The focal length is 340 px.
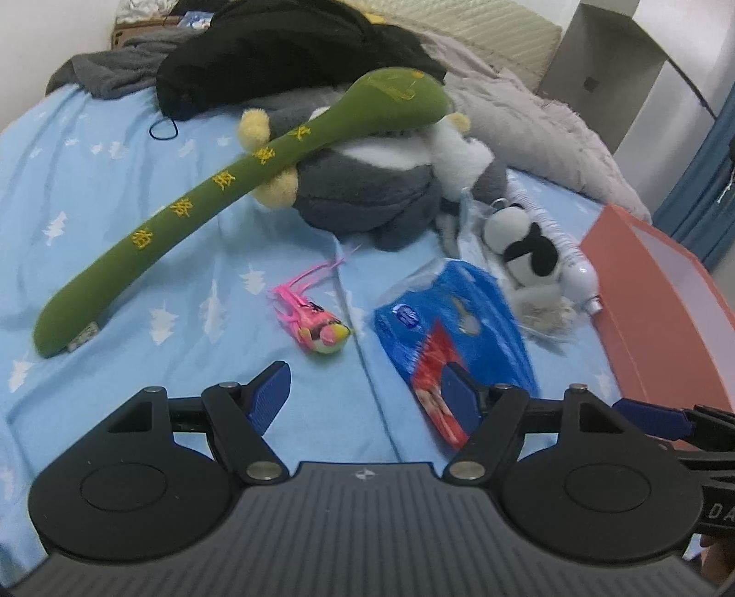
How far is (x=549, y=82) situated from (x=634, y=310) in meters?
1.95

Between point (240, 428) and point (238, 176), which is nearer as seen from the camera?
point (240, 428)

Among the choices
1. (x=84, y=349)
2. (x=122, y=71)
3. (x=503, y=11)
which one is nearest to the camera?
(x=84, y=349)

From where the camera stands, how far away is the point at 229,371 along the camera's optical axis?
0.673 feet

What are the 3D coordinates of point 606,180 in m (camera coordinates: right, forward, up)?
(0.645, 0.726, 0.286)

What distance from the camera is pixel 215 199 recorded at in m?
0.23

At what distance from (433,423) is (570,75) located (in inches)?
88.90

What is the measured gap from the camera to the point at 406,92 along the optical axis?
11.37 inches

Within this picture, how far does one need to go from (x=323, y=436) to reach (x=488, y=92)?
91.3cm

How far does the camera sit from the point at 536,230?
350 mm

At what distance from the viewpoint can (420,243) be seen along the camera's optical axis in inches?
14.31

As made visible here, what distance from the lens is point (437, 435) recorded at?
218 millimetres

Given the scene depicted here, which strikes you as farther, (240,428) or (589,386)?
(589,386)

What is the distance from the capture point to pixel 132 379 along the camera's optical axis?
0.586 feet

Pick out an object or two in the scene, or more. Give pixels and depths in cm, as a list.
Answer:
- small panda [528,243]: 33.3 cm
- grey penguin plush [368,197]: 29.0 cm
- blue bed sheet [115,221]: 26.0 cm
- long green plush [229,193]: 23.3 cm
- little pink bird toy [321,333]: 22.6 cm

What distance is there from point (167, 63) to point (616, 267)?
74.1 centimetres

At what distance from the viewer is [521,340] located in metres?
0.22

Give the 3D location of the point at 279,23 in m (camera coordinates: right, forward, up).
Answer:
(-0.130, 0.393, 0.398)
